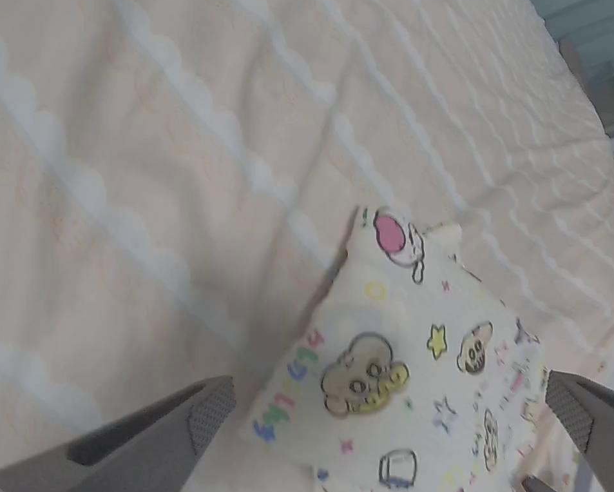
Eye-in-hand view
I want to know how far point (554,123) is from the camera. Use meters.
0.550 m
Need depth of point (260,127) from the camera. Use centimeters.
19.8 cm
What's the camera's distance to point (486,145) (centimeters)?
36.2 cm
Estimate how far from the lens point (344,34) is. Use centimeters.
24.4 cm
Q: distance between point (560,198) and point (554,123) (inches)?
8.7 in
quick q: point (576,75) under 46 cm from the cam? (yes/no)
no
